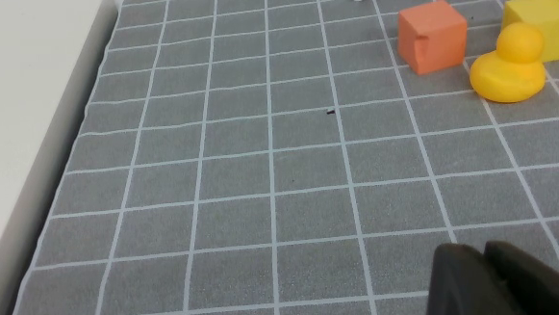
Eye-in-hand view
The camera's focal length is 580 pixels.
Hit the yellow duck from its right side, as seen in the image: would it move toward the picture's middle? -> Yes
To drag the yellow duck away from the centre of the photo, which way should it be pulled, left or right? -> Right
